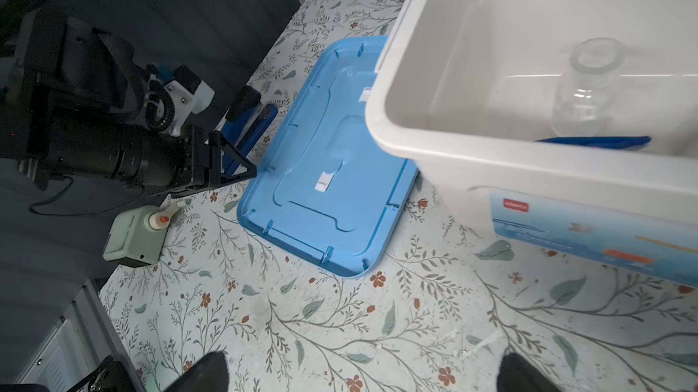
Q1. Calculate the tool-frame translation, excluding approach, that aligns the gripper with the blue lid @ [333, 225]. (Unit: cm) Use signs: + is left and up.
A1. 3.3, -9.7

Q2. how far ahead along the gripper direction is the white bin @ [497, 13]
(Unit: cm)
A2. 27.5

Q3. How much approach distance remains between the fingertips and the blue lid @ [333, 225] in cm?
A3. 24.9

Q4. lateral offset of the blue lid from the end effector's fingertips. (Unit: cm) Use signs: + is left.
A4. 3.3

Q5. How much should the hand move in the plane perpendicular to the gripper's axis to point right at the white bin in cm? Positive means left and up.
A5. -13.8, 11.6

